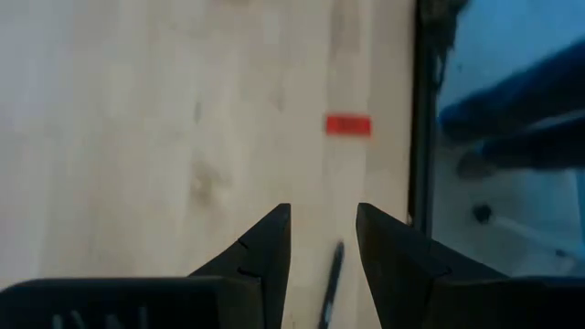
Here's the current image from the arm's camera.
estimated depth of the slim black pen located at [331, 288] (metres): 0.31
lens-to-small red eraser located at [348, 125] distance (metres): 0.32
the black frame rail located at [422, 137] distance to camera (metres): 0.33
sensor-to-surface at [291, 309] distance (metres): 0.31
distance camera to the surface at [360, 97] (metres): 0.33
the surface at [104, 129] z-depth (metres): 0.31
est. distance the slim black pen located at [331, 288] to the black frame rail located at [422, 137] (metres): 0.19
